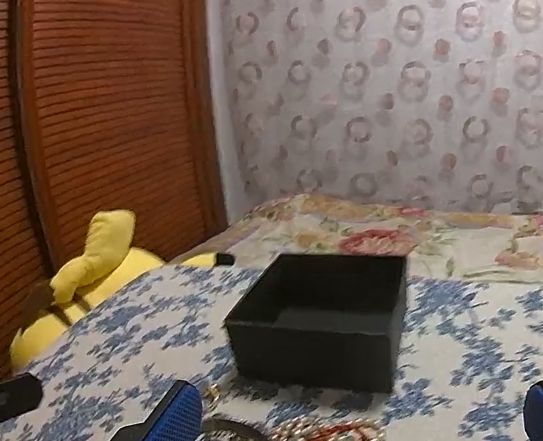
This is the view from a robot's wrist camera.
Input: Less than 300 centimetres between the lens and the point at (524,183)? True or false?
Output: true
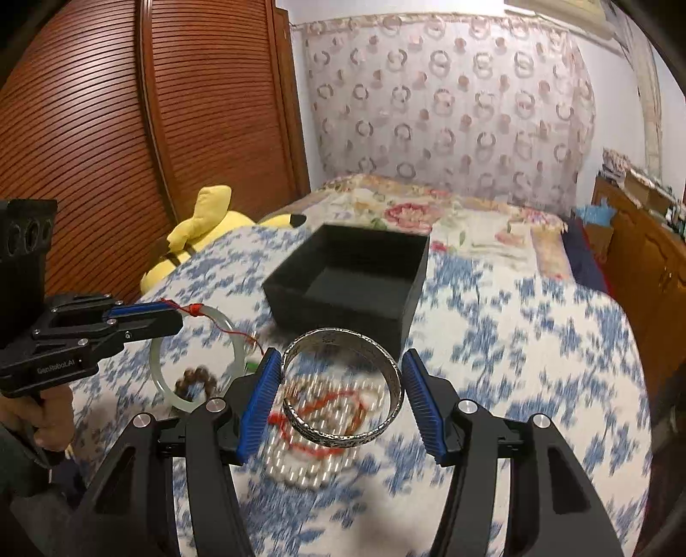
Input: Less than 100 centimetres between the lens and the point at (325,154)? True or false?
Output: false
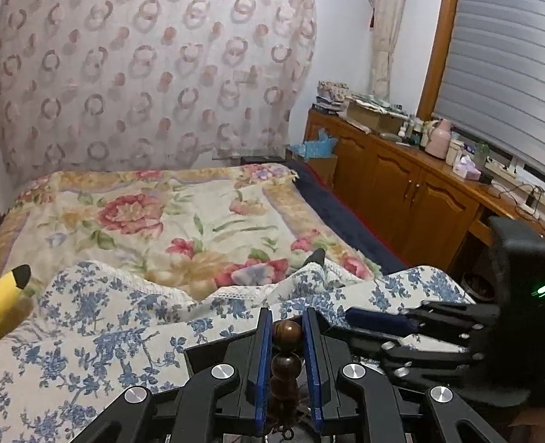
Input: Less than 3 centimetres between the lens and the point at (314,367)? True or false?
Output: false
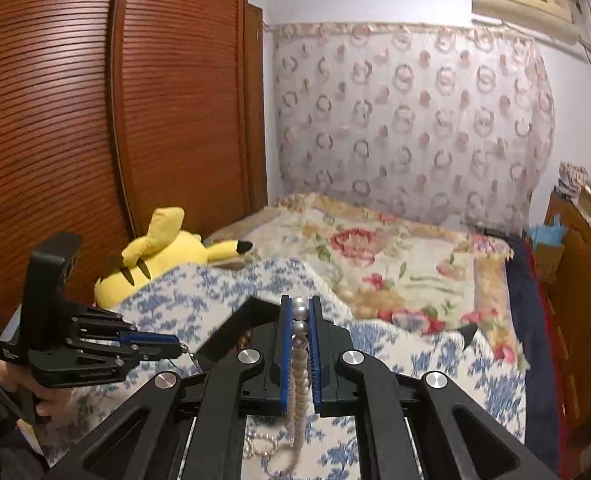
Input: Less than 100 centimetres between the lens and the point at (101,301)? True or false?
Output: true
